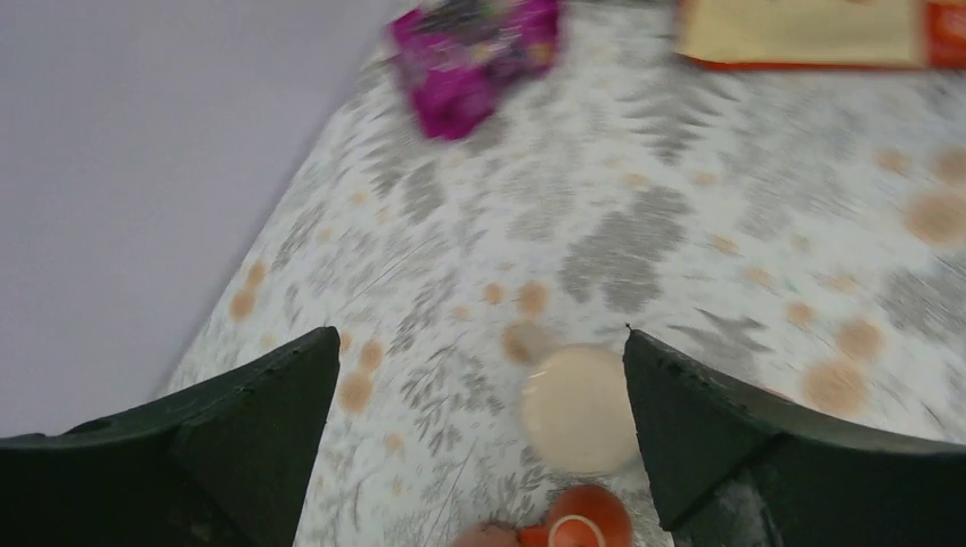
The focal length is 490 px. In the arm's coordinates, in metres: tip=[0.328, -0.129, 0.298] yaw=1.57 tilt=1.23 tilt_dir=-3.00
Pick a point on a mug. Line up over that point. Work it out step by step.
Mug: pixel (574, 409)
Going straight down, the gripper lands at: (576, 388)
Offset right in the image ≈ -0.002 m
Offset up in the image ≈ -0.012 m
Image right, in the arm's axes = (cos(yaw), sin(yaw)) = (cos(1.57), sin(1.57)) = (0.001, 1.000)
Image up, in the arm's axes = (-sin(yaw), cos(yaw)) = (-1.000, 0.001)
Move = offset right × image right + offset up × image up = -0.002 × (0.001, 1.000) + (-0.012) × (-1.000, 0.001) = (0.012, -0.002) m
New position = tip + move = (0.328, -0.129) + (0.012, -0.002) = (0.340, -0.131) m
Length of the move = √(0.012² + (-0.002)²) = 0.012 m
Lined up to begin with (within 0.02 m)? 0.012 < 0.02, so yes
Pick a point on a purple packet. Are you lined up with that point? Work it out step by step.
Purple packet: pixel (474, 45)
Going straight down, the gripper lands at: (576, 388)
Offset right in the image ≈ -0.087 m
Offset up in the image ≈ 0.326 m
Image right, in the arm's axes = (cos(yaw), sin(yaw)) = (cos(1.57), sin(1.57)) = (0.001, 1.000)
Image up, in the arm's axes = (-sin(yaw), cos(yaw)) = (-1.000, 0.001)
Move = offset right × image right + offset up × image up = -0.087 × (0.001, 1.000) + 0.326 × (-1.000, 0.001) = (-0.326, -0.087) m
New position = tip + move = (0.328, -0.129) + (-0.326, -0.087) = (0.002, -0.216) m
Length of the move = √((-0.326)² + (-0.087)²) = 0.337 m
Lined up (within 0.02 m)? 0.337 ≥ 0.02, so no
